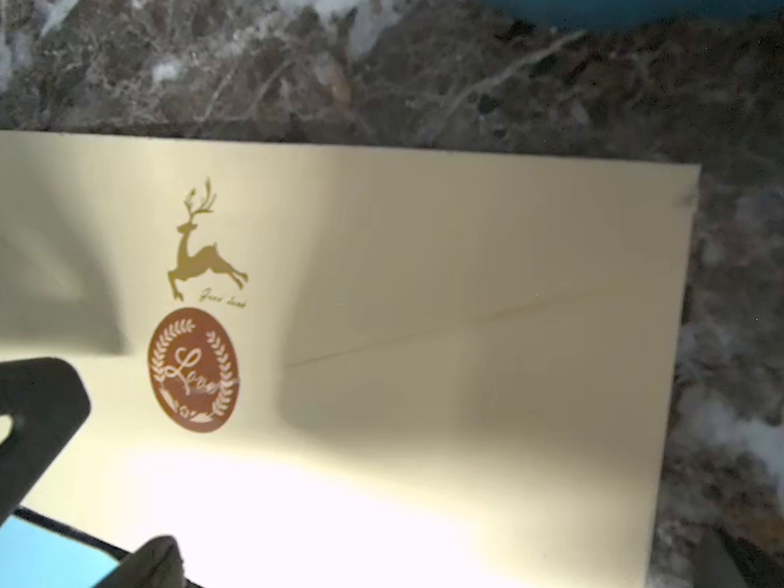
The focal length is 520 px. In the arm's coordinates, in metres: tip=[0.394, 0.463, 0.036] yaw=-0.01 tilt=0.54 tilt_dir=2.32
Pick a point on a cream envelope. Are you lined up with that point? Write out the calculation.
Cream envelope: pixel (367, 341)
Spot straight below the gripper: (476, 502)
Offset right in the image ≈ -0.026 m
Offset up in the image ≈ 0.031 m
Image right, in the arm's axes = (cos(yaw), sin(yaw)) = (cos(-0.01), sin(-0.01)) = (1.000, -0.010)
Image up, in the arm's axes = (-sin(yaw), cos(yaw)) = (0.010, 1.000)
Move = offset right · image right + offset up · image up = -0.026 · (1.000, -0.010) + 0.031 · (0.010, 1.000) = (-0.026, 0.031) m
Goal = tip + move = (0.394, 0.463) + (-0.026, 0.031) = (0.368, 0.494) m
Distance to move = √((-0.026)² + 0.031²) = 0.040 m
Lined up (within 0.02 m)? 0.040 ≥ 0.02, so no
